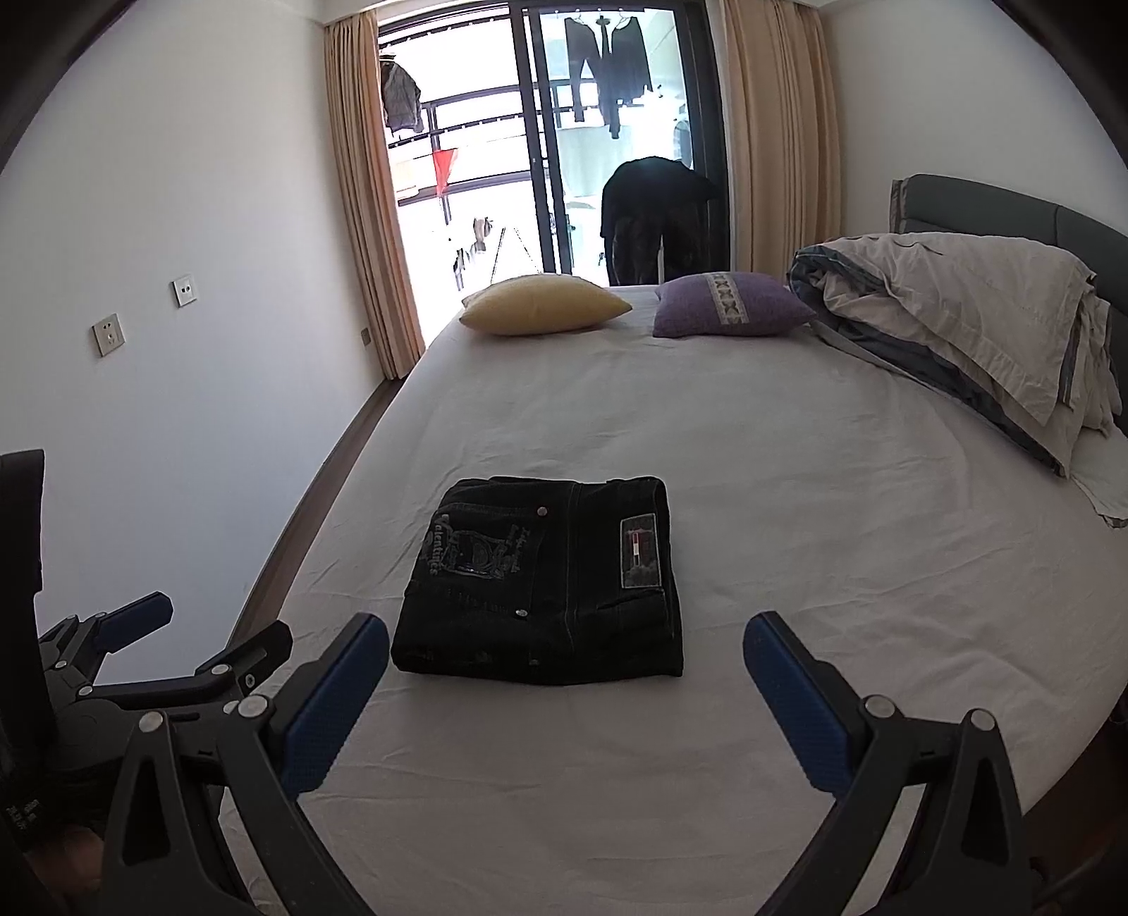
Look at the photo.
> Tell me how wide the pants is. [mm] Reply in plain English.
Around 233 millimeters, I'd say.
